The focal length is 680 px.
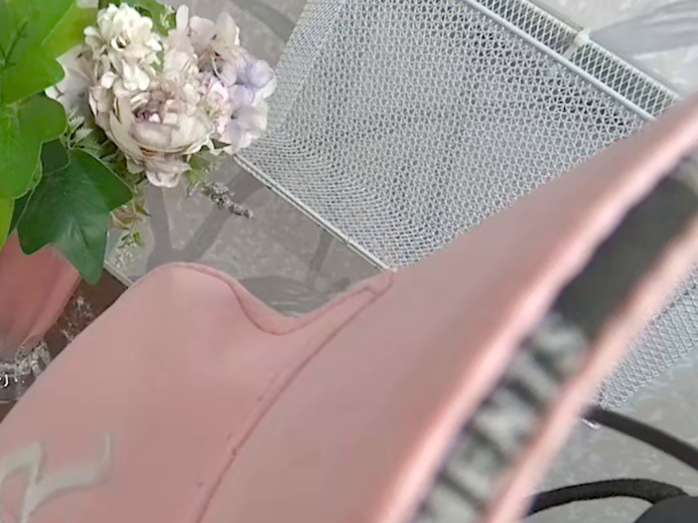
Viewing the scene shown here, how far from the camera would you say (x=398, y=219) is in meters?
0.673

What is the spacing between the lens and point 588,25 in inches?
23.60

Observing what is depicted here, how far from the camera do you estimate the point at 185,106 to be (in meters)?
0.376

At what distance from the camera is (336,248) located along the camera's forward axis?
2.331ft

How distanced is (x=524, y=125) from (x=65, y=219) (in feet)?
1.322

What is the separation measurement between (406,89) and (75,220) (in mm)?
371

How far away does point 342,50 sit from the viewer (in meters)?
0.645

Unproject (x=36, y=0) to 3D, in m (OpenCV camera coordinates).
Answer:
(-0.143, -0.114, 0.304)

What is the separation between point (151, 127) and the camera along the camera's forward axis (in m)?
0.360

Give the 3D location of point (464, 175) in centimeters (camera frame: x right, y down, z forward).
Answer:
(9.0, -6.5, 64.8)

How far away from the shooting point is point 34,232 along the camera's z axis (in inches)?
12.91

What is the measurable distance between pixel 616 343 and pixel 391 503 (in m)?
0.021

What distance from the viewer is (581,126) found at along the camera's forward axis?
60.4cm

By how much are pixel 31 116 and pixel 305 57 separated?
1.032 feet

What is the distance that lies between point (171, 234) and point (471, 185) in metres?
0.319

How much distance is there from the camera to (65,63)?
0.347m

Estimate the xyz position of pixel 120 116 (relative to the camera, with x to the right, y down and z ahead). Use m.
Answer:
(-0.123, -0.074, 0.360)
